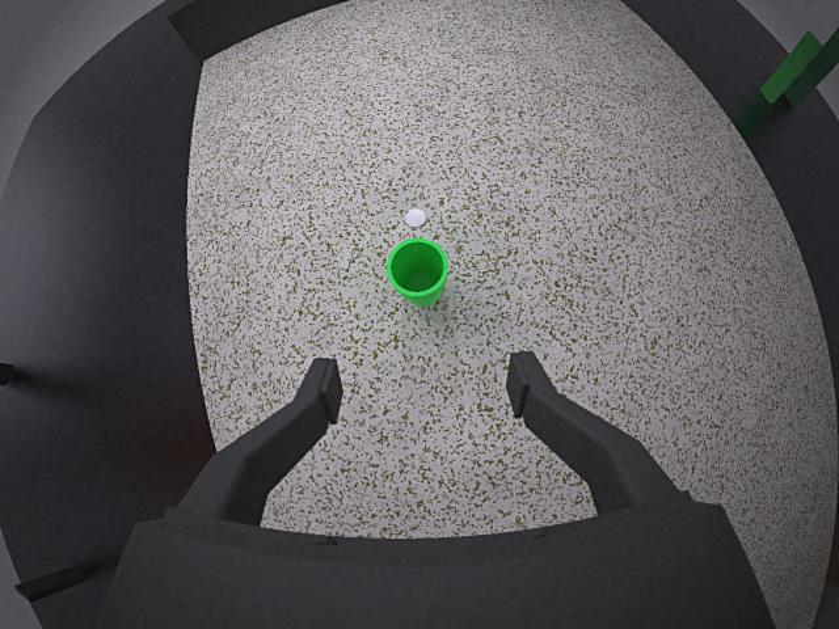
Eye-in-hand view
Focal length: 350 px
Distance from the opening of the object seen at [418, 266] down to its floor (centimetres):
7.0
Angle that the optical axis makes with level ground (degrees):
78
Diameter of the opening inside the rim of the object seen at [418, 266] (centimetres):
4.8
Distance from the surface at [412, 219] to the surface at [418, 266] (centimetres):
6.8
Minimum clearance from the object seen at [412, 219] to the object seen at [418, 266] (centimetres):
5.4
